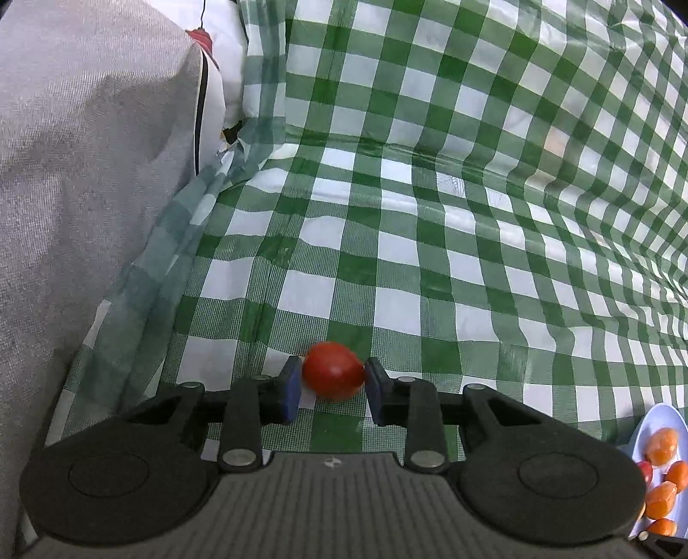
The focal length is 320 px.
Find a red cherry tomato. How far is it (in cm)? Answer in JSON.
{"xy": [333, 371], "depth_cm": 14.2}
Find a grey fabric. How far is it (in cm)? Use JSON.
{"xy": [77, 172], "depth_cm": 10.5}
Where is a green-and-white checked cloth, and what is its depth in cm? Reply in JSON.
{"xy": [429, 266], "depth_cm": 24.0}
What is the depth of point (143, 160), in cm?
16.2
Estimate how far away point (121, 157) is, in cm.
13.6
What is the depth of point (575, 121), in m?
0.26
